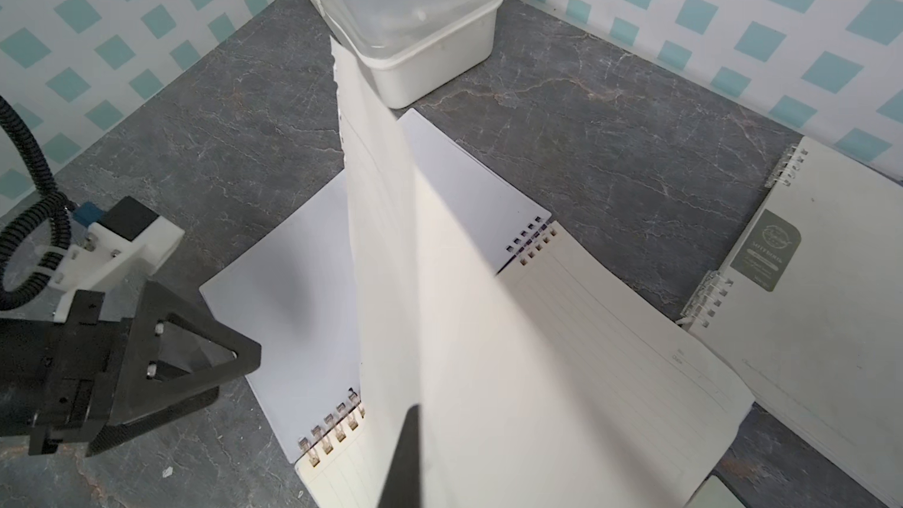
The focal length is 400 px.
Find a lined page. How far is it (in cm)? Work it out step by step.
Position in the image: (675, 401)
Edge pixels: (586, 393), (664, 316)
Span in pixels = √((664 − 586)² + (393 − 316)²) = 110 px
Physical span ≈ 8.4 cm
Distance = focal length × physical span ÷ span in pixels = 400 × 8.4 ÷ 110 = 30.5 cm
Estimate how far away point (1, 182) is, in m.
0.450
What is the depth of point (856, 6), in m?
0.314
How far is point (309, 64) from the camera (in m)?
0.477
